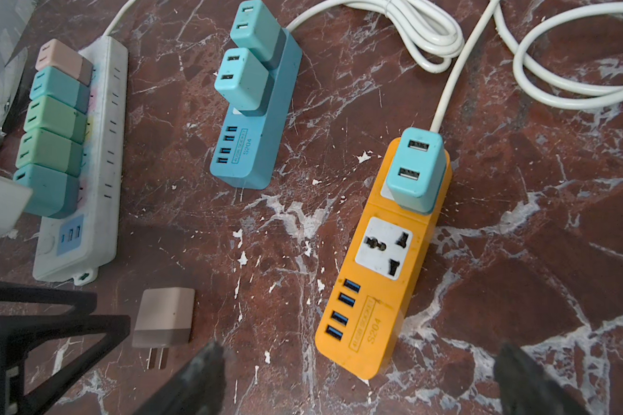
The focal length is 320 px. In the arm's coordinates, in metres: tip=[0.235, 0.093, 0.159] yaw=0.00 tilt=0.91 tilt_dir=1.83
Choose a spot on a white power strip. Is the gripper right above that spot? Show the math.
White power strip: pixel (109, 165)
Where the gripper would land: (425, 336)
Offset right in the picture ≈ -0.351 m
Offset up in the picture ≈ 0.164 m
Picture right, in the arm's axes = (cos(yaw), sin(yaw)) = (cos(0.00), sin(0.00)) = (1.000, 0.000)
Picture up, in the arm's axes = (-sin(yaw), cos(yaw)) = (0.000, 1.000)
Move = offset right * picture right + offset up * picture up = -0.351 * (1.000, 0.000) + 0.164 * (0.000, 1.000) = (-0.351, 0.164) m
Goal = tip + move = (0.235, 0.093) + (-0.351, 0.164) = (-0.116, 0.257) m
Distance to move = sqrt((-0.351)^2 + 0.164^2) = 0.387 m
Lined up (within 0.02 m)? 0.387 >= 0.02, so no
